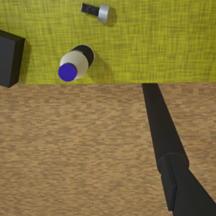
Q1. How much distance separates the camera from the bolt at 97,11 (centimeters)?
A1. around 44.3 cm

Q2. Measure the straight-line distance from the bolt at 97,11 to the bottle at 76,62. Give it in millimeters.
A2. around 136 mm

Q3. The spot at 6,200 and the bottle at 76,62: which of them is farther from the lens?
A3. the spot at 6,200

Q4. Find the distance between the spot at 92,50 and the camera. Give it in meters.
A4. around 0.492 m

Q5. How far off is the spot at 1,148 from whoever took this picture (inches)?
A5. around 65.0 in

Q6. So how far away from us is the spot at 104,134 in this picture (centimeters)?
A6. around 153.4 cm

